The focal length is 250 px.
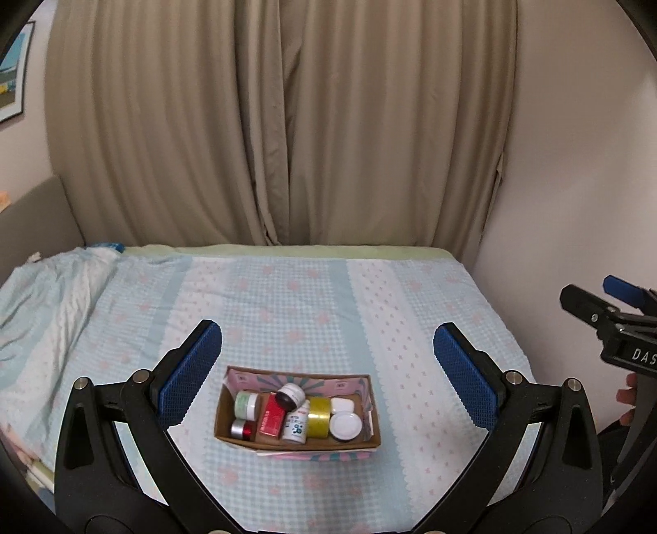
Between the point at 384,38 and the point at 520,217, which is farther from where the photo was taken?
the point at 520,217

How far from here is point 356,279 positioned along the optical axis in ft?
2.906

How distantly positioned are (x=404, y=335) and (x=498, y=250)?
1.957 ft

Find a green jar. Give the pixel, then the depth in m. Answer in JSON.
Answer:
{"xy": [247, 404], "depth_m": 0.437}

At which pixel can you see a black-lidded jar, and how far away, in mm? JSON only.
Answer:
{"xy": [289, 395], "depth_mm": 447}

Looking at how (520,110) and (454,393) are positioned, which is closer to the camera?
(454,393)

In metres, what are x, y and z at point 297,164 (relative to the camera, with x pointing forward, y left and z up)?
(0.872, 0.116, 0.325)

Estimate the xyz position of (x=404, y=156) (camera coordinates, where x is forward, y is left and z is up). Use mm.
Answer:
(823, -261, 345)

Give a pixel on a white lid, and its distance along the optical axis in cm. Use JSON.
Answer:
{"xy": [346, 426], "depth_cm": 42.8}

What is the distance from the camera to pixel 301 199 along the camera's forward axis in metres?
0.957

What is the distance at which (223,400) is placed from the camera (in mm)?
424

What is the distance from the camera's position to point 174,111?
663mm

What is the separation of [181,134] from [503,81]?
3.950ft

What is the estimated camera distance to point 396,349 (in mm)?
652

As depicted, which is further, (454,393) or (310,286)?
(310,286)

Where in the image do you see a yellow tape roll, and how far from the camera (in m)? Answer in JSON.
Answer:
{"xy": [319, 416], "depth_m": 0.417}

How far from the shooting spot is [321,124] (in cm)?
79.0

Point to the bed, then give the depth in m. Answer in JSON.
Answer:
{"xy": [311, 287], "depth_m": 0.839}

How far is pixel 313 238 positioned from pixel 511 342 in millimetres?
863

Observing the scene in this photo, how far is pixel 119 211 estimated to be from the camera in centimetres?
81.9

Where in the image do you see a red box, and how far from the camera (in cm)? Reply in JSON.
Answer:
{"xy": [271, 418], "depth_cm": 43.3}

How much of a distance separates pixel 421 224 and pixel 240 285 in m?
0.763

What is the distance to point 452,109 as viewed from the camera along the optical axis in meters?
0.716
